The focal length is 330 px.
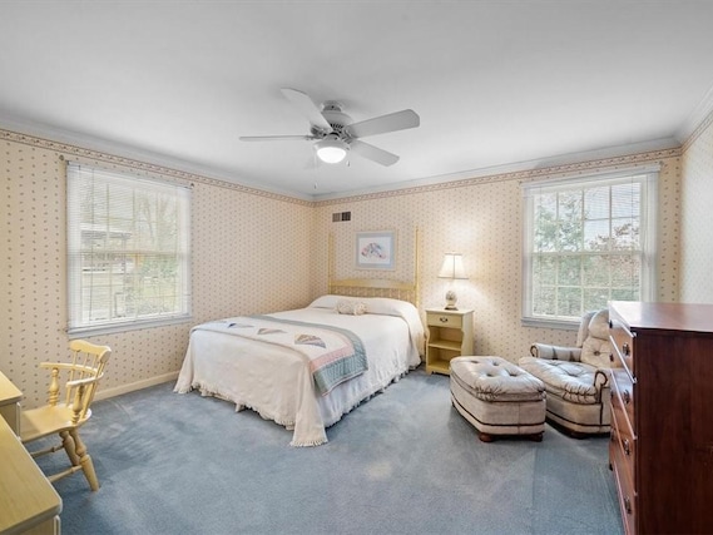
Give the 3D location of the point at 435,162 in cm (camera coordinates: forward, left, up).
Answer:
(384, -91, 122)

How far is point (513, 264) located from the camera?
3909 mm

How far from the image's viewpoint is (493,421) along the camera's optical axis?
2.48 meters

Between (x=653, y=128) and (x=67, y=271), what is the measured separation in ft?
17.7

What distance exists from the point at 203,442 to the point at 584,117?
391cm

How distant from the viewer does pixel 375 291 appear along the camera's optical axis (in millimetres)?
5002

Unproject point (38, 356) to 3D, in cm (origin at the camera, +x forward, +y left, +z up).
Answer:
(284, 279, -78)

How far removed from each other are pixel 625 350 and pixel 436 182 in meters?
3.34

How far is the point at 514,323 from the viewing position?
3911 mm

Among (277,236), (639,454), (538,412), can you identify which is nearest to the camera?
(639,454)

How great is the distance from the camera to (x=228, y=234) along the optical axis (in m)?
4.29

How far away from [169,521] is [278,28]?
8.54 feet

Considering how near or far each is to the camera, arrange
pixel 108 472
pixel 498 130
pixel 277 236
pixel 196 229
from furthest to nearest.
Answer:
pixel 277 236 → pixel 196 229 → pixel 498 130 → pixel 108 472

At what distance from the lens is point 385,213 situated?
16.0ft

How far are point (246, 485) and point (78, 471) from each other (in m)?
1.14

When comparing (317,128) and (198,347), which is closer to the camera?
(317,128)

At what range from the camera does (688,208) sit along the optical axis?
292 centimetres

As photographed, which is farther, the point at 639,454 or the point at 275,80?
the point at 275,80

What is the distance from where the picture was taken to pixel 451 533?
1.64 m

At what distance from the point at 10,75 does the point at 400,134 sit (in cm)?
279

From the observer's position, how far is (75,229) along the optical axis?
3.04m

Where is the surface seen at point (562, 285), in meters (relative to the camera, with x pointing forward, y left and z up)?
(3.68, -2.27, -0.19)

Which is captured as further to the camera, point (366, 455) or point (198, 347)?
point (198, 347)
